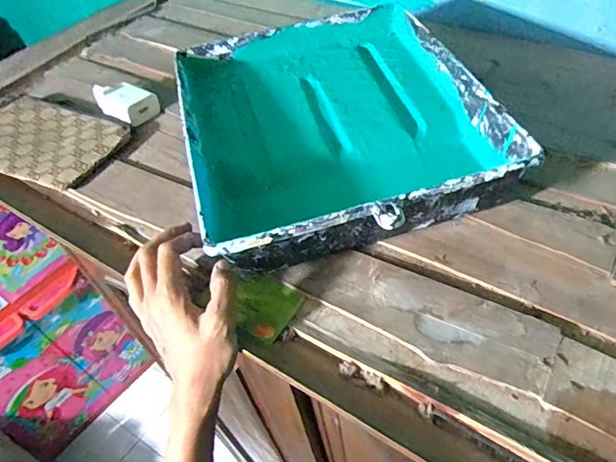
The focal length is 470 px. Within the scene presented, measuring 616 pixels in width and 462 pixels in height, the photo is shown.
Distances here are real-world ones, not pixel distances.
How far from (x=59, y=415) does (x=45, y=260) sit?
848 millimetres

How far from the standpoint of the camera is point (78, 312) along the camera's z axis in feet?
6.841

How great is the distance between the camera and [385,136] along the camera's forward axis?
1.700ft

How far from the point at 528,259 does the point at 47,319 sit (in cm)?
201.0

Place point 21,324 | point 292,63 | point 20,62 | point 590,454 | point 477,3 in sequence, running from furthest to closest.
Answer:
point 21,324, point 20,62, point 477,3, point 292,63, point 590,454

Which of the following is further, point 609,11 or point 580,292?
point 609,11

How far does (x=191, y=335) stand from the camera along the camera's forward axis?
1.237 feet

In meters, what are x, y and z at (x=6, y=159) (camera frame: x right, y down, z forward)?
(-0.354, -0.082, 0.597)

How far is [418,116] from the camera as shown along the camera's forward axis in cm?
52.3

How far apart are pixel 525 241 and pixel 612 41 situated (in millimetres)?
377

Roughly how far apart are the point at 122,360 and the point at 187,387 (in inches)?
88.92

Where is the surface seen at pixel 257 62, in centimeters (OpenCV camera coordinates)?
(-6.0, -20.8, 61.1)

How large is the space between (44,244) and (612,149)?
1.874 metres

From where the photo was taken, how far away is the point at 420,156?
0.496m

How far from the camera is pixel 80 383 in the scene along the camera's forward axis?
2.264 m

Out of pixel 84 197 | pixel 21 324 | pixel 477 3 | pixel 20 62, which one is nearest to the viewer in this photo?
pixel 84 197

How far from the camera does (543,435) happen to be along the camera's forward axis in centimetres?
30.4

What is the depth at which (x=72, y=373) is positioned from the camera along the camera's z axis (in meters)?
2.203

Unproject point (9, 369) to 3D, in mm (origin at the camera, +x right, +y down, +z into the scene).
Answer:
(-1169, 551, 1934)

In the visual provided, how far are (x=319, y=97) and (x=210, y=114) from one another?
12.8 cm

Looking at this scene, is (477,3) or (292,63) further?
(477,3)

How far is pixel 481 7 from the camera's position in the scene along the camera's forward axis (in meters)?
0.680

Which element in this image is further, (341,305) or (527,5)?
(527,5)
